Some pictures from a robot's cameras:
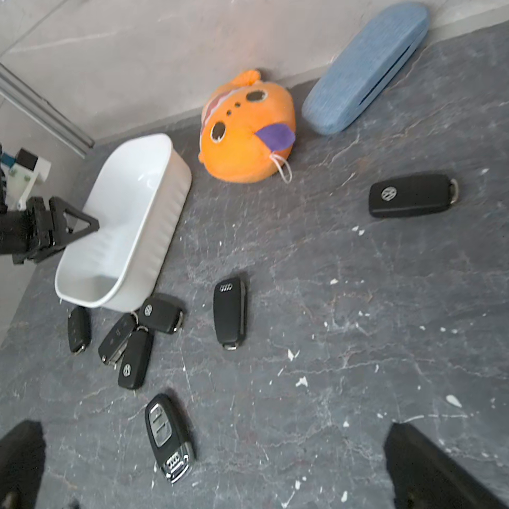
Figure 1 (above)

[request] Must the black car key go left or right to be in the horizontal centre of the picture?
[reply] right
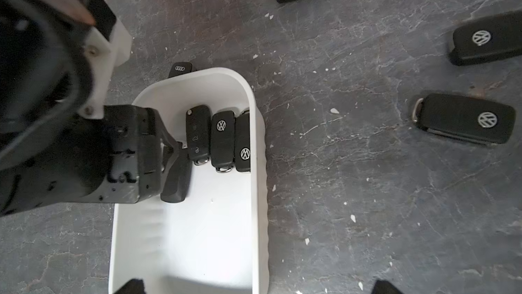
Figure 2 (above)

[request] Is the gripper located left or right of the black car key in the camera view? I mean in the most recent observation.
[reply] left
